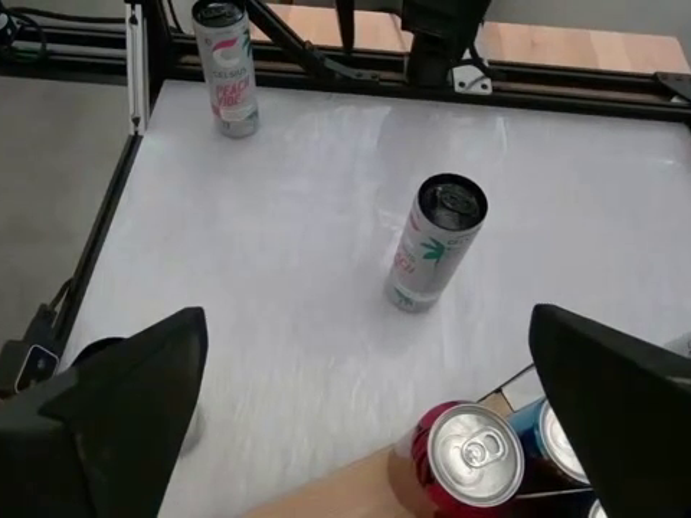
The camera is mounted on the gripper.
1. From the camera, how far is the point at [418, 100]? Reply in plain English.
Roughly 25.5 inches.
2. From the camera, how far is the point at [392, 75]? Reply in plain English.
Roughly 25.6 inches.
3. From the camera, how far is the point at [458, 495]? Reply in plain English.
Roughly 10.0 inches.
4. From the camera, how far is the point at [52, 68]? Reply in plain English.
Roughly 25.2 inches.
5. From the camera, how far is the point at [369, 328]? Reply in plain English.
Roughly 18.8 inches.
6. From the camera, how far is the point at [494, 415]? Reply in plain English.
Roughly 11.0 inches.
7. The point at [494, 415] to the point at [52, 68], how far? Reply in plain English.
They're about 28.1 inches apart.
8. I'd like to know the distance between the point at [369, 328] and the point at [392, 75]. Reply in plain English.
Looks like 14.5 inches.
